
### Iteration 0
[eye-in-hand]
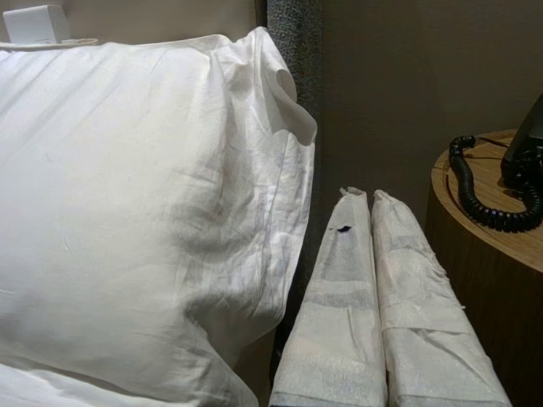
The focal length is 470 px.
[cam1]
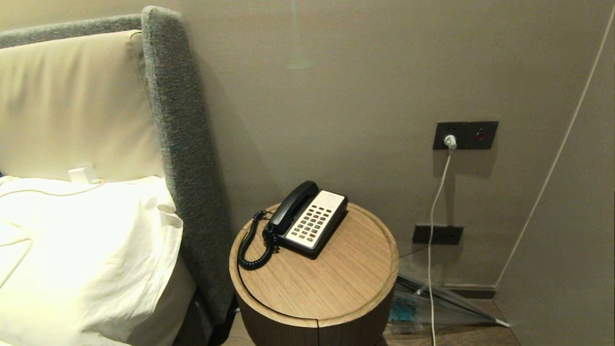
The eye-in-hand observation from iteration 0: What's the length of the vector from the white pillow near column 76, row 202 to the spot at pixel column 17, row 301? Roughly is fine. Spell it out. seven centimetres

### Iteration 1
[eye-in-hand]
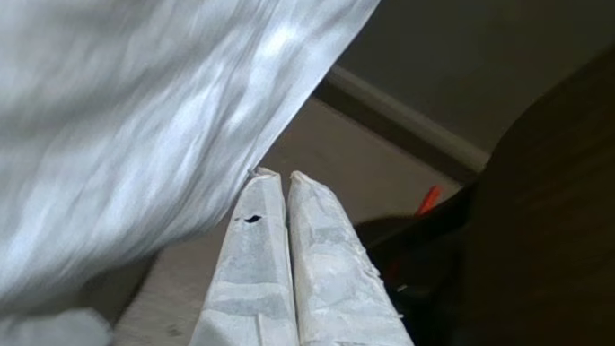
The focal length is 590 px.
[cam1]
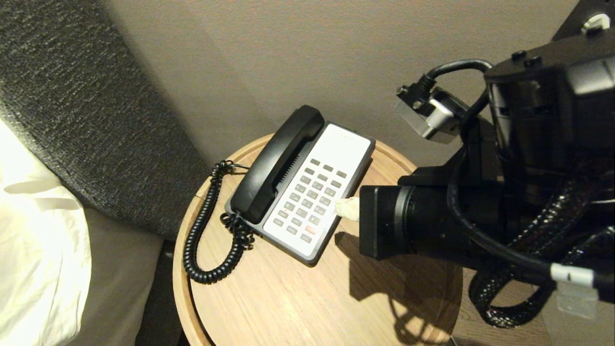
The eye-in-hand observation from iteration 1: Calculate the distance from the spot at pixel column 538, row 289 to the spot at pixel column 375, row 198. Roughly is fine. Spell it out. fifty-eight centimetres
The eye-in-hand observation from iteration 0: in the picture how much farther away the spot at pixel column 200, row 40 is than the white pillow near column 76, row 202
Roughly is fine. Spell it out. twenty-three centimetres
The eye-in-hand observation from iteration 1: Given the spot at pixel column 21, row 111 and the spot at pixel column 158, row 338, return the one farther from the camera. the spot at pixel column 158, row 338
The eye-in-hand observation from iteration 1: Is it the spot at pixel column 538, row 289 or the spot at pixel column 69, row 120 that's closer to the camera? the spot at pixel column 69, row 120
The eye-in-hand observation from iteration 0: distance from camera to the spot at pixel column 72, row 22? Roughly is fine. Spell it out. sixty-one centimetres
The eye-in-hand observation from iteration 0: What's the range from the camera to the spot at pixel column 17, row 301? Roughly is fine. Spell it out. thirty centimetres
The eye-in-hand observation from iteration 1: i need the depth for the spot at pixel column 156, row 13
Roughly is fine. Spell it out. seventeen centimetres
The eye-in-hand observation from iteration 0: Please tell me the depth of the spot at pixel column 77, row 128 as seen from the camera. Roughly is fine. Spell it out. forty centimetres
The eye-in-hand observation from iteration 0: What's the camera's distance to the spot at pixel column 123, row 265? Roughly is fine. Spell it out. thirty-one centimetres
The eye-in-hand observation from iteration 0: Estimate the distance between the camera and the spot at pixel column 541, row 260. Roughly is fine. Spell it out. thirty-six centimetres
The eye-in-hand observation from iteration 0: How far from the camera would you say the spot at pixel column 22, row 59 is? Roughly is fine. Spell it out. fifty centimetres
